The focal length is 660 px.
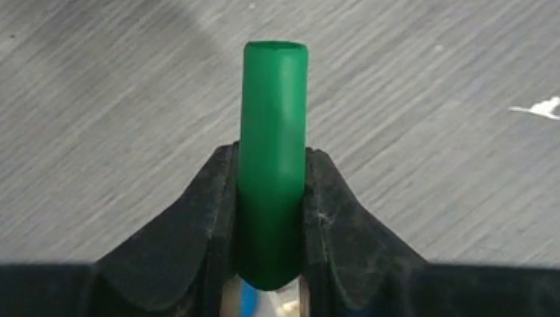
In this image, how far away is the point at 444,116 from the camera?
21.3 cm

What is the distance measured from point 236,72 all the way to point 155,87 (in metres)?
0.02

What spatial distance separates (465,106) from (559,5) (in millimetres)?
43

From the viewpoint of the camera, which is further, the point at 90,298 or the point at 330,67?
the point at 330,67

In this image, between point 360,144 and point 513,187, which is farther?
point 513,187

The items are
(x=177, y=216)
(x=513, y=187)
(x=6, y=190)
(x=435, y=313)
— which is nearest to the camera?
(x=435, y=313)

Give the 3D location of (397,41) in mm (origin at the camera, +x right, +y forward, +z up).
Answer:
(35, 192, 35)

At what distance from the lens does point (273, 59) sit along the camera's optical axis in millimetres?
106

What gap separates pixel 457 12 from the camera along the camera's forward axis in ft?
0.63

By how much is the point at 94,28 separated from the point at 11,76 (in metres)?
0.03

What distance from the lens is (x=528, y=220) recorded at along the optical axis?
0.835 ft

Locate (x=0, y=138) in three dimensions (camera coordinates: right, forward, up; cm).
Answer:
(-7.4, 17.3, 0.5)

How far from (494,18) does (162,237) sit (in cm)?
14.3

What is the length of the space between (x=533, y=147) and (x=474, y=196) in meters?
0.03

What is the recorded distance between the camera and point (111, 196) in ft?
0.64

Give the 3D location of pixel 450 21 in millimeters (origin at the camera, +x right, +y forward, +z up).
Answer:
(51, 193, 41)

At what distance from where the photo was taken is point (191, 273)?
7.9cm

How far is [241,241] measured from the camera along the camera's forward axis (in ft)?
0.37

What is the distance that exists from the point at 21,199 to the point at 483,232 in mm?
164

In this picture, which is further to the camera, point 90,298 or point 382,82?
point 382,82

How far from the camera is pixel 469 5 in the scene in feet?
0.63

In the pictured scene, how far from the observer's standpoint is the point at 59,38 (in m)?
0.16

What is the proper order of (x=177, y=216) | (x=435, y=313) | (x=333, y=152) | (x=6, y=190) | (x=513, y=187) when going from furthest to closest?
(x=513, y=187), (x=333, y=152), (x=6, y=190), (x=177, y=216), (x=435, y=313)
